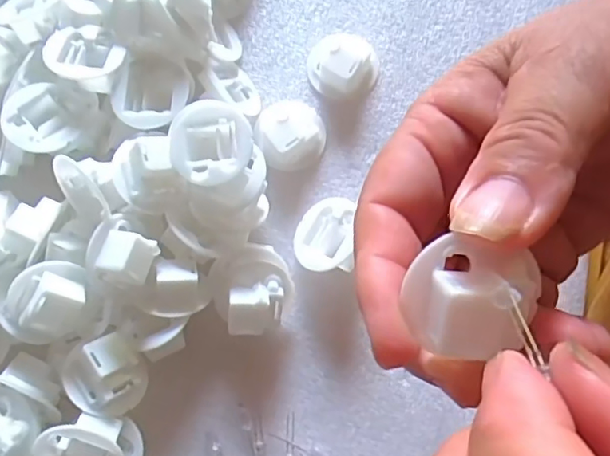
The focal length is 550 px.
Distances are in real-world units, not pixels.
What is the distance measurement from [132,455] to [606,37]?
214 millimetres

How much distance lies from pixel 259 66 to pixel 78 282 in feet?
0.427

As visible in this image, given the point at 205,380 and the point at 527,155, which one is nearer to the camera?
the point at 527,155

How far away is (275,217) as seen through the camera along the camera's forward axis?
0.251 m

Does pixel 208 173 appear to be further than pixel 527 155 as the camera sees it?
Yes

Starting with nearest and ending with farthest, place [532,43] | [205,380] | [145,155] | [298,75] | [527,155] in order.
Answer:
[527,155] < [532,43] < [145,155] < [205,380] < [298,75]

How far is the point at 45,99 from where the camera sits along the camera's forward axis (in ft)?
0.783

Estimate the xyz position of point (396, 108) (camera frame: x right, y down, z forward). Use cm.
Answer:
(4.3, -5.7, 26.3)

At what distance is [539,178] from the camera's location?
0.400 ft

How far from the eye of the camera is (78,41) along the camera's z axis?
0.242 meters

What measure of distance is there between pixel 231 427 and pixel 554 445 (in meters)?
0.174

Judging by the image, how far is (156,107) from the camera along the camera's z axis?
231 millimetres

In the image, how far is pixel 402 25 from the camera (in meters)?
0.271

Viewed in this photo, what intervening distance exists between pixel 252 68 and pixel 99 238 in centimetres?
11.3

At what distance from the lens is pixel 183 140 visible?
0.726 ft

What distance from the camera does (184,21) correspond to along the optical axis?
230mm

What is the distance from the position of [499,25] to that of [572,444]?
23.8cm

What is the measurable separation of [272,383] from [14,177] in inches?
5.86

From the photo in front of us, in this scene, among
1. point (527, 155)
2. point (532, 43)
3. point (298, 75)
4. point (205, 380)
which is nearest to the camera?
point (527, 155)

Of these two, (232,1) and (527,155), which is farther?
(232,1)

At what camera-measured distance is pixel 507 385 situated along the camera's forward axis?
9.6cm

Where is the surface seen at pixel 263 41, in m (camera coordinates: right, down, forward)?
(-0.020, -0.091, 0.271)

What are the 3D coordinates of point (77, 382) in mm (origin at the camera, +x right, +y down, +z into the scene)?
(-87, 59, 213)
